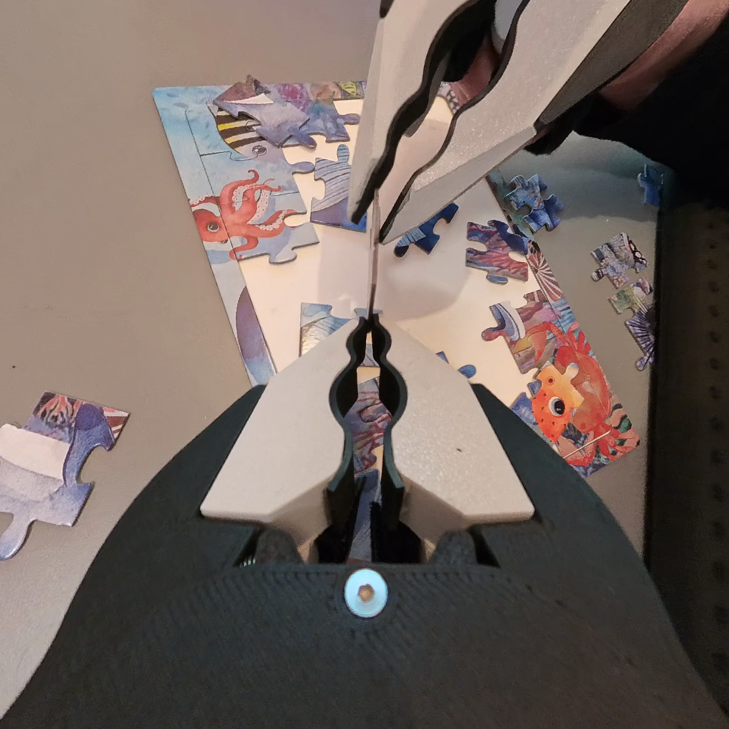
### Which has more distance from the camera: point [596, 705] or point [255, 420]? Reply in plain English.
Point [255, 420], it's more distant.

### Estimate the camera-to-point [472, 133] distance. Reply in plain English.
11.5 centimeters or so.

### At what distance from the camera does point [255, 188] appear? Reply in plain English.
That's 19.8 centimeters.

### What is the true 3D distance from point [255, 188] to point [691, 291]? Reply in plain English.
Approximately 31.1 centimeters.

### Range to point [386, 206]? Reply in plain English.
Its depth is about 21.8 centimeters.

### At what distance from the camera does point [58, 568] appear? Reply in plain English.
Roughly 13.8 centimeters.

